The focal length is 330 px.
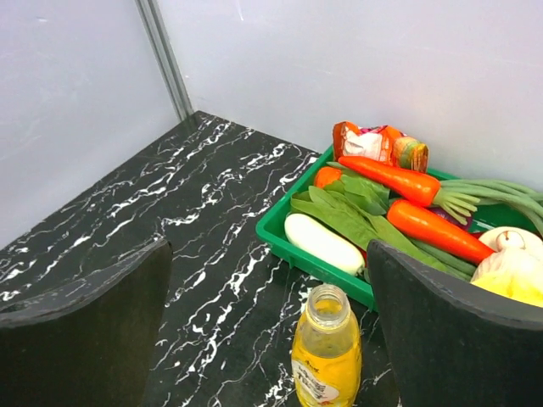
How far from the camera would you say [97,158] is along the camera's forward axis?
699mm

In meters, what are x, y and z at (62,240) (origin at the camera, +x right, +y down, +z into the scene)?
(-0.374, 0.059, 0.579)

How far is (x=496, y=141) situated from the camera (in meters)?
0.443

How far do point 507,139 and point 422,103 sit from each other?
12.0 centimetres

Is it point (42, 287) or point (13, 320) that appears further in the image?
point (42, 287)

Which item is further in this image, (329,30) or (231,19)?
(231,19)

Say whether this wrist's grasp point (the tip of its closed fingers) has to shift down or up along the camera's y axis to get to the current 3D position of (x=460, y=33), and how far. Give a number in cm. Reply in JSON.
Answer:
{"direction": "up", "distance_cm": 22.4}

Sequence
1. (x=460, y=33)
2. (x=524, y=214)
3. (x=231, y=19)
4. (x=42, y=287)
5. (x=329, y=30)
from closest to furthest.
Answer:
(x=460, y=33), (x=524, y=214), (x=329, y=30), (x=42, y=287), (x=231, y=19)

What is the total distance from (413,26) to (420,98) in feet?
0.321

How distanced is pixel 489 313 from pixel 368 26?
0.467 m

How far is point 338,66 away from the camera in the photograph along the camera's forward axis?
51.2 cm

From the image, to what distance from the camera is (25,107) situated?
0.565 meters

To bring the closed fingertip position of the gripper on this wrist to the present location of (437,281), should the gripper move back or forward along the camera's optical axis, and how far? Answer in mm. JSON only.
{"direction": "back", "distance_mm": 55}

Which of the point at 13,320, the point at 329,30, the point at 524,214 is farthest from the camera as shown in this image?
the point at 329,30

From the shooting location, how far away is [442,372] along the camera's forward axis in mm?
84

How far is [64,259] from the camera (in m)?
0.549

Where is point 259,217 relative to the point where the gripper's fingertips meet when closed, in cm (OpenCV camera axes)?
(-2.5, -0.2, 41.8)

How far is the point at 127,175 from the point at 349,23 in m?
0.500

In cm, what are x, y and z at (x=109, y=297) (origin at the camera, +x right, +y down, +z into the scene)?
(-4.6, 2.5, 9.1)

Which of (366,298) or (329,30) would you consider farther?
(329,30)

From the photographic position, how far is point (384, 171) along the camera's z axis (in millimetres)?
467

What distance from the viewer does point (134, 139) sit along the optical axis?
0.752 meters

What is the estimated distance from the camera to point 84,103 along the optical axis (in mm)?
640

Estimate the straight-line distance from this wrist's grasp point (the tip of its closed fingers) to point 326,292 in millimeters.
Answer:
100

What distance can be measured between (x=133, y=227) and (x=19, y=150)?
24.6cm

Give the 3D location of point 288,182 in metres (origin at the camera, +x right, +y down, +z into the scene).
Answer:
(0.026, -0.045, 0.617)

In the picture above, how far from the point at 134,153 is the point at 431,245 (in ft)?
2.058
